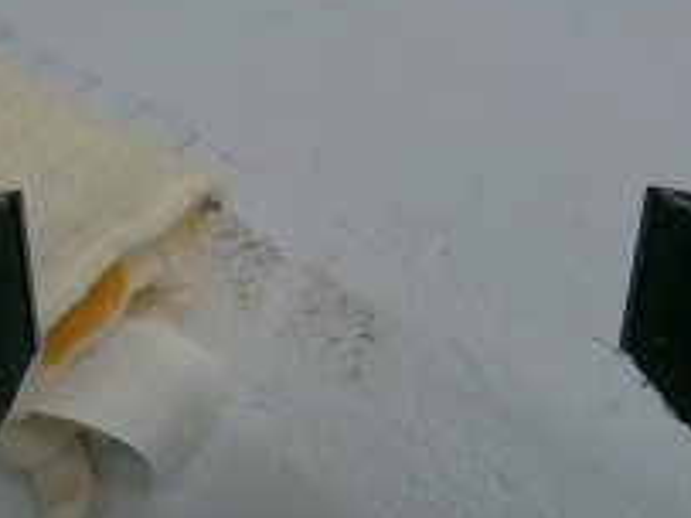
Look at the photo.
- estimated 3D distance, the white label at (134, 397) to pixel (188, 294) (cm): 3.4
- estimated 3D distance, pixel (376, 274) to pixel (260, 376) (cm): 4.1
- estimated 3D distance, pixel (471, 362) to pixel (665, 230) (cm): 8.5
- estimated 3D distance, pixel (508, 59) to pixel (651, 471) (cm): 13.9
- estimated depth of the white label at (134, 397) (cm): 14.7
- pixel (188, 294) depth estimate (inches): 6.8
